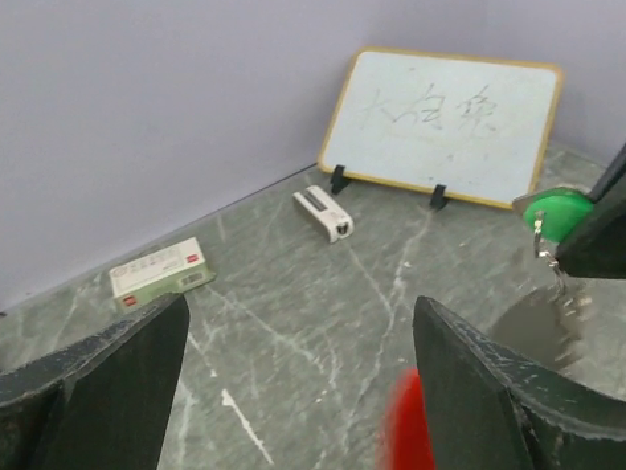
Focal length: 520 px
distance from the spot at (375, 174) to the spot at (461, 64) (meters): 0.200
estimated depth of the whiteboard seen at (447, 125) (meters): 0.712
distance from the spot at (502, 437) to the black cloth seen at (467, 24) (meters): Black cloth not visible.
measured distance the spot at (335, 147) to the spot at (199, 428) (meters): 0.435
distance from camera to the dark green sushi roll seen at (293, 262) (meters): Not visible.
